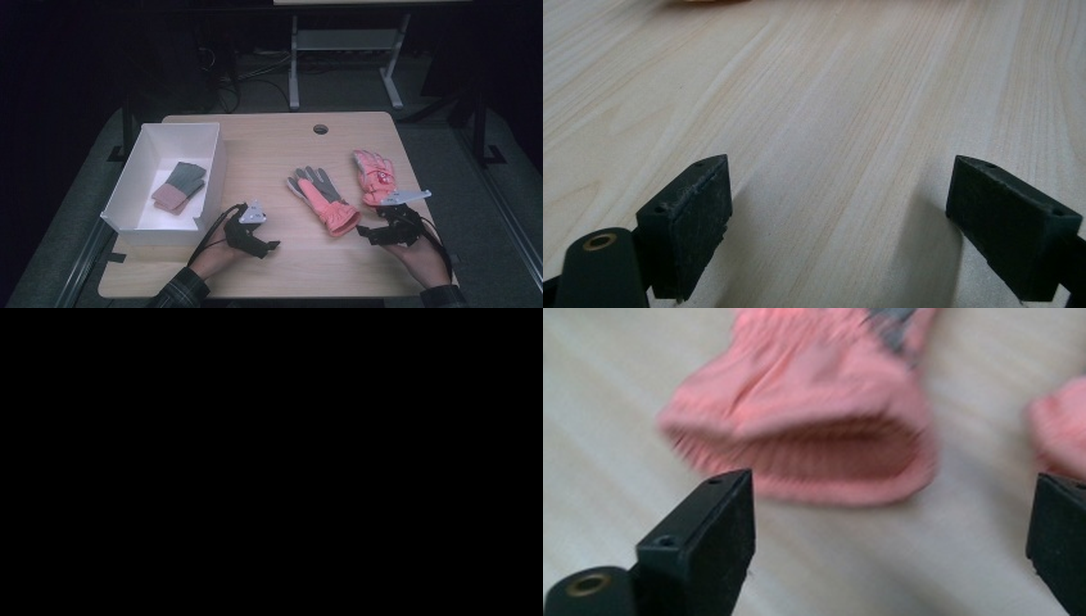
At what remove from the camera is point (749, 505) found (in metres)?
0.100

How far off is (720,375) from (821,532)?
70mm

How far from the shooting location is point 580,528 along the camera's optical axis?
17.5cm

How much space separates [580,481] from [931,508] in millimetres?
152

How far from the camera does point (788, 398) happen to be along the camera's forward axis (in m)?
0.130

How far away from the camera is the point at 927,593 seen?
0.470 feet

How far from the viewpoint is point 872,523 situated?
0.516 feet

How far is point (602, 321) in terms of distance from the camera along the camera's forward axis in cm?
22.6

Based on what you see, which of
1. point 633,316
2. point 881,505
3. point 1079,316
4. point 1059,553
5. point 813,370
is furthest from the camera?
point 633,316

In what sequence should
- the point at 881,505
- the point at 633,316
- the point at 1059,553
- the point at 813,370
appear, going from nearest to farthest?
the point at 1059,553, the point at 813,370, the point at 881,505, the point at 633,316

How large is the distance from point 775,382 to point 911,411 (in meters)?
0.047

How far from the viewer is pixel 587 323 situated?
0.746 feet

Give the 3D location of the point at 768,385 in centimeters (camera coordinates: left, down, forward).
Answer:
(1.5, -2.6, 13.8)

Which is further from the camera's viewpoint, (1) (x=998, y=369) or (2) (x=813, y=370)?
(1) (x=998, y=369)

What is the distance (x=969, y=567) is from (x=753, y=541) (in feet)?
0.284

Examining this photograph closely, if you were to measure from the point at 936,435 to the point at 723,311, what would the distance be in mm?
131

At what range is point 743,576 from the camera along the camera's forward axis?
3.74 inches

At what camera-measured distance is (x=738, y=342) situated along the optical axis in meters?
0.153

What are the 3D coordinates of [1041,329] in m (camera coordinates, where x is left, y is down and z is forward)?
(-0.111, -0.065, 0.185)

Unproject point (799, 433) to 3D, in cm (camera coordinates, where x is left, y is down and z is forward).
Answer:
(0.5, -1.0, 13.5)

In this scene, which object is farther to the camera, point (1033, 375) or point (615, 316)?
point (615, 316)

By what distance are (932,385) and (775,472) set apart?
0.083 metres
